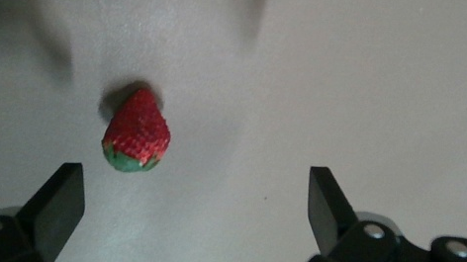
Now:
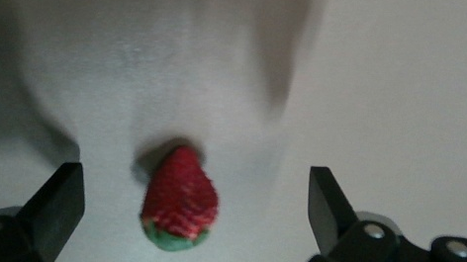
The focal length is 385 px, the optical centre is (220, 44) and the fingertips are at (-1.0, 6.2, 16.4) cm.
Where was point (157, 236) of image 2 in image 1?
[115, 157]
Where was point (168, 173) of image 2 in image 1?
[128, 108]
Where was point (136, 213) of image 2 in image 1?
[100, 142]
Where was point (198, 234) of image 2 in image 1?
[148, 159]
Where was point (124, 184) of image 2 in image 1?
[93, 119]
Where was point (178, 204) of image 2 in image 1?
[134, 131]
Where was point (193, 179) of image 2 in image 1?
[148, 114]
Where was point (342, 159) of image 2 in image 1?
[297, 129]
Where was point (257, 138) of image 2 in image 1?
[219, 97]
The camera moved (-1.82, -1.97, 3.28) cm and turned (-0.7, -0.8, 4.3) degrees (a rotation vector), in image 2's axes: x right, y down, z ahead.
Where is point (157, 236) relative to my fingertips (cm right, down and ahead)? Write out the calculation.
In image 1: (115, 157)
Lens distortion: small
Corrected for the turn = (115, 157) rotated by (0.7, 0.8, -4.3) degrees = (130, 159)
Parallax in y = 159 − 236 = -77 px
Pixels from centre = 159 − 44 = 115 px
Depth = (focal length × move down − pixels from centre × move ahead) / parallax = (385 × (-1.97) − 115 × 3.28) / (-77) = (-758.45 − 377.2) / (-77) = -1135.65 / (-77) = 14.7 cm
Right of the camera = (x − centre x) × depth / focal length = (157 − 220) × 14.7 / 385 = -2.4 cm
Down from the camera = (y − centre y) × depth / focal length = (236 − 44) × 14.7 / 385 = 7.3 cm
Offset = (right, down, depth) − fingertips = (-2.4, 7.3, 14.7) − (-1.0, 6.2, 16.4) = (-1.4, 1.1, -1.7) cm
Between the fingers? maybe
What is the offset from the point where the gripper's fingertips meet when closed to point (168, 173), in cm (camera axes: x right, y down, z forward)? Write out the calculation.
In image 1: (128, 108)
Lens distortion: small
Corrected for the turn = (128, 108) rotated by (0.7, 0.8, -4.3) degrees = (139, 109)
Parallax in y = 109 − 173 = -64 px
Pixels from centre = 109 − 44 = 65 px
Depth = (focal length × move down − pixels from centre × move ahead) / parallax = (385 × (-1.97) − 65 × 3.28) / (-64) = (-758.45 − 213.2) / (-64) = -971.65 / (-64) = 15.2 cm
Right of the camera = (x − centre x) × depth / focal length = (168 − 220) × 15.2 / 385 = -2.1 cm
Down from the camera = (y − centre y) × depth / focal length = (173 − 44) × 15.2 / 385 = 5.1 cm
Offset = (right, down, depth) − fingertips = (-2.1, 5.1, 15.2) − (-1.0, 6.2, 16.4) = (-1.1, -1.1, -1.2) cm
Between the fingers? maybe
